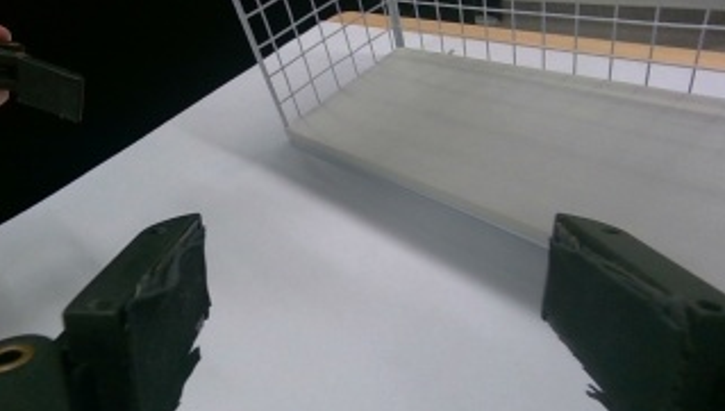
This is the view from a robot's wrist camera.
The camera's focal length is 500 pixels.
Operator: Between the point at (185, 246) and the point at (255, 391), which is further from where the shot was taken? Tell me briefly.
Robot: The point at (255, 391), I'd say.
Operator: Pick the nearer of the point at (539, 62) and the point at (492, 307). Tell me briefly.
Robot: The point at (492, 307), I think.
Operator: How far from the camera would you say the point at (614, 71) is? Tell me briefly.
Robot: About 15.1 inches.
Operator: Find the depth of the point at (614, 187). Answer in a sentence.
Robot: The point at (614, 187) sits about 11.5 inches away.
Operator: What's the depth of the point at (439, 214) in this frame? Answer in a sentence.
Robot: The point at (439, 214) sits about 12.9 inches away.
